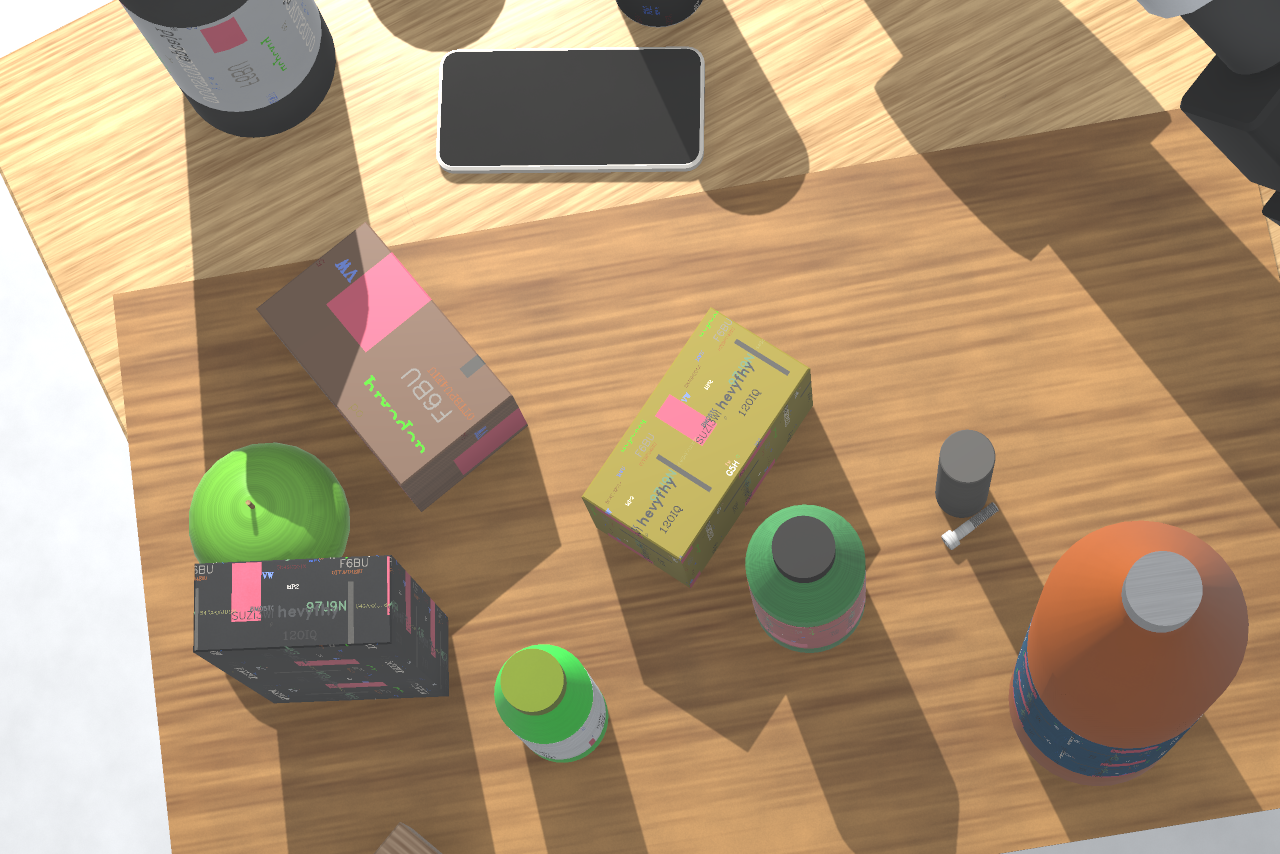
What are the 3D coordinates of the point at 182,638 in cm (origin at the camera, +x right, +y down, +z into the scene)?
(-24.2, 11.2, 136.2)

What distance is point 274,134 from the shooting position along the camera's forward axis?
4.692 ft

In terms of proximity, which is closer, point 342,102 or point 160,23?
point 160,23

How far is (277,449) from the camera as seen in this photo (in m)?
1.319

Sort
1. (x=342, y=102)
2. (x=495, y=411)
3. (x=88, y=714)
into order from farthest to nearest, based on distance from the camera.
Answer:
(x=88, y=714)
(x=342, y=102)
(x=495, y=411)

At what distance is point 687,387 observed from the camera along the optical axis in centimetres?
129.4

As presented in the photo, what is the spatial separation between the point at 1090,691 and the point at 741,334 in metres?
0.306

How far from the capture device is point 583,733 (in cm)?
127.1

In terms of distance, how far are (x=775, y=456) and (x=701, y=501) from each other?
83 mm

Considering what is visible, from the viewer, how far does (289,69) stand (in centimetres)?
137.1

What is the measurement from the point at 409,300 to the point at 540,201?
0.116 meters

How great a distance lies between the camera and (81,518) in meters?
2.216

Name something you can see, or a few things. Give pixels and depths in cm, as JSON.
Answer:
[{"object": "bottle", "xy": [1126, 651], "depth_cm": 104.6}]

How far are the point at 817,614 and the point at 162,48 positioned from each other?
444 mm

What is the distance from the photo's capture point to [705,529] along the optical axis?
4.214 ft

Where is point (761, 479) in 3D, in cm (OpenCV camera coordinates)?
(6.4, 2.8, 135.0)

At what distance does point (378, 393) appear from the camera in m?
1.319

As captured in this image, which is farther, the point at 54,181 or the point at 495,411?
the point at 54,181
